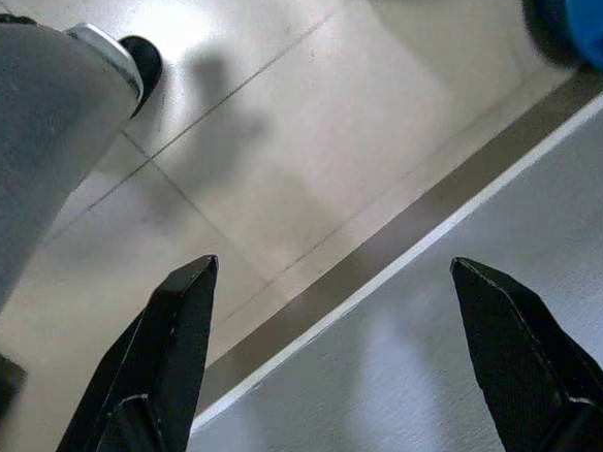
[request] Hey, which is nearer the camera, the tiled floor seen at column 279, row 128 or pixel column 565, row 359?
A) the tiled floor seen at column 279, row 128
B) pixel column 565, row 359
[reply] B
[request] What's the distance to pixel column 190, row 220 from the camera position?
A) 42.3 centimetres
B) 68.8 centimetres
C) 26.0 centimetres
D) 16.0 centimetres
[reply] B
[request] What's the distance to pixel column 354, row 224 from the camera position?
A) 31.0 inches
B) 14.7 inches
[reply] A
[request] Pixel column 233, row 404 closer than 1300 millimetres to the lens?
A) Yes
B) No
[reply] A
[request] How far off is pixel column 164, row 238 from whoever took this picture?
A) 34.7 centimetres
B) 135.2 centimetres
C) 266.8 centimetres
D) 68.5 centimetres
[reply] D
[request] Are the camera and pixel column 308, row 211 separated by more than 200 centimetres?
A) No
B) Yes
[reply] A
